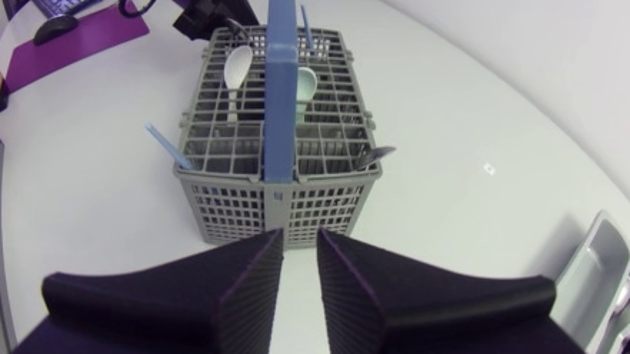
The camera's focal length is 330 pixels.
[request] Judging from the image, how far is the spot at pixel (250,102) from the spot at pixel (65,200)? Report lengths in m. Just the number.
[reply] 0.267
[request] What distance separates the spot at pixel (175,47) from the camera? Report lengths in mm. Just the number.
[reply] 514
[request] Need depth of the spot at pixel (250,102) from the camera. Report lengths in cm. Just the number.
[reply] 26.6
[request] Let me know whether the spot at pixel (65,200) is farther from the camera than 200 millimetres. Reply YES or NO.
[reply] YES
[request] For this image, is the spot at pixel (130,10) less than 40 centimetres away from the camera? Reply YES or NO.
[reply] NO
